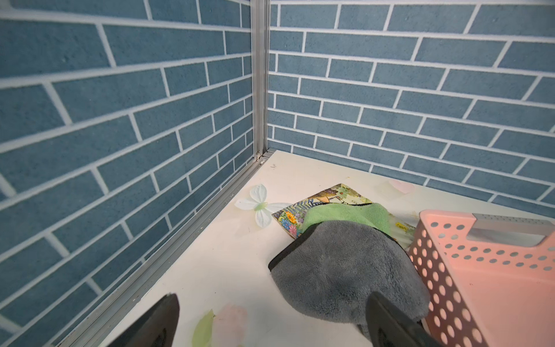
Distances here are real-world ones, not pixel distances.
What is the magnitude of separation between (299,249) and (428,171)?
39.5 cm

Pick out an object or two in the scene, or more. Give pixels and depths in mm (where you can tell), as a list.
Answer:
- flowered card (330, 195): 400 mm
- grey cloth (339, 270): 230 mm
- empty pink basket (492, 288): 259 mm
- green cloth (345, 215)

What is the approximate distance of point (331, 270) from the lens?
9.12 inches

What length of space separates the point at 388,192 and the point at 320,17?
36.9 centimetres

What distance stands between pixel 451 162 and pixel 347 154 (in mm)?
212

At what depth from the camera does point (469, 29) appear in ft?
1.045

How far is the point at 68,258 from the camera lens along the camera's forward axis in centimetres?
23.0

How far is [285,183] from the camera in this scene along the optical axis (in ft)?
1.408

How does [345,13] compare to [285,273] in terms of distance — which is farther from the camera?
[345,13]

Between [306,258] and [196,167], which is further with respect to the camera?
[196,167]

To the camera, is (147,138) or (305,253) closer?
(305,253)

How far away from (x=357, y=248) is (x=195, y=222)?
26.9 cm

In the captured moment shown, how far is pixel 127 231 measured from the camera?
0.293m

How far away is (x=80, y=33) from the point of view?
0.629 feet

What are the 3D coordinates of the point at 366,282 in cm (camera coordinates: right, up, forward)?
(10.0, -9.8, 20.6)

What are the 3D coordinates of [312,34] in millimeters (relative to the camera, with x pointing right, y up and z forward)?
(86, 301, 419)

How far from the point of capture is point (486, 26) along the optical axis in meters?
0.309

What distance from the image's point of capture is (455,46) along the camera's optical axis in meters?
0.336
